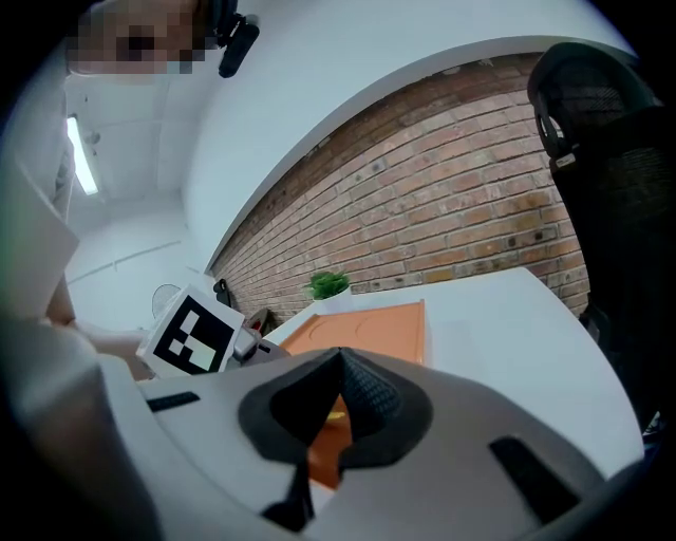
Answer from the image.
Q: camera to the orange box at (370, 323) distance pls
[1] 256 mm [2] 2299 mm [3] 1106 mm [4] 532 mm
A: 1
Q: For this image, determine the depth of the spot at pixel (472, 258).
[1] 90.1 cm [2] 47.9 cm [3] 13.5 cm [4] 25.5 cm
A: 2
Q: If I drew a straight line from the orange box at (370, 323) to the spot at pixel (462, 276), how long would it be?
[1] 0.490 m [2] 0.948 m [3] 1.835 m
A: 1
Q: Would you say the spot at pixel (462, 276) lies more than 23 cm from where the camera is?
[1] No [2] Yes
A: 2
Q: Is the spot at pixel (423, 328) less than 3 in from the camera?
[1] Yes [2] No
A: 2
